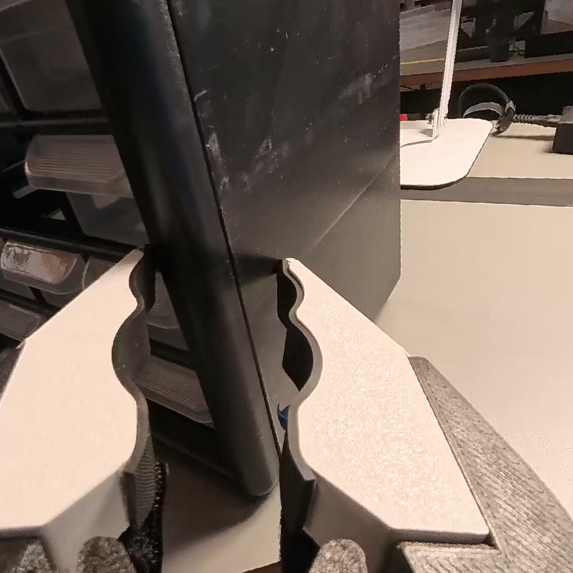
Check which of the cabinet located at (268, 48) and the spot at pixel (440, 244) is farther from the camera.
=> The spot at pixel (440, 244) sits farther back.
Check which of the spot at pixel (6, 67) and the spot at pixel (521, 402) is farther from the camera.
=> The spot at pixel (521, 402) sits farther back.
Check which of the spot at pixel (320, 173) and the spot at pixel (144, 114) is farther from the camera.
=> The spot at pixel (320, 173) sits farther back.
